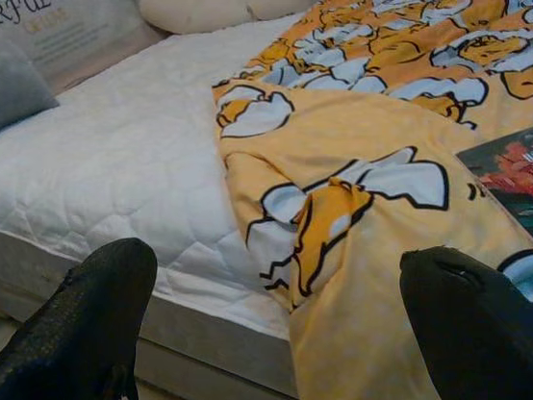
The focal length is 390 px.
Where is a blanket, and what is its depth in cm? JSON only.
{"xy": [344, 122], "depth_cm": 53.8}
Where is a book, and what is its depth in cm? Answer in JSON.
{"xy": [509, 163], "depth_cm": 39.8}
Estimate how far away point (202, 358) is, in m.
0.677
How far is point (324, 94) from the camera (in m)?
0.617
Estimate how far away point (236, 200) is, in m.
0.491
